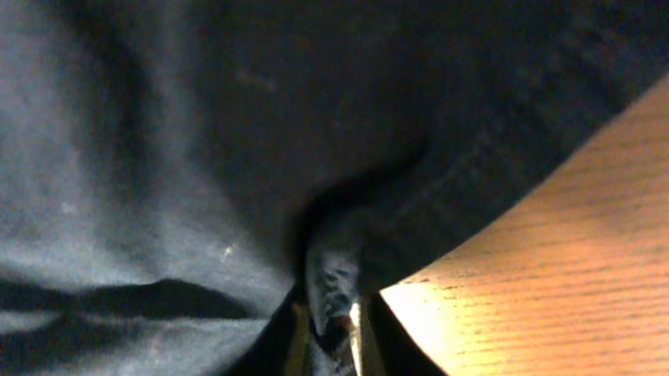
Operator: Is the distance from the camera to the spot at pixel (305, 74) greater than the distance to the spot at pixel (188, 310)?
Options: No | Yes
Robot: No
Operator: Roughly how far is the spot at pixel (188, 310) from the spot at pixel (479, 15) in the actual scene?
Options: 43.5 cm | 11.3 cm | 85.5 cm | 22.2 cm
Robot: 11.3 cm
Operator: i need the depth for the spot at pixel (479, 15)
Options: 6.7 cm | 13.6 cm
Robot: 6.7 cm
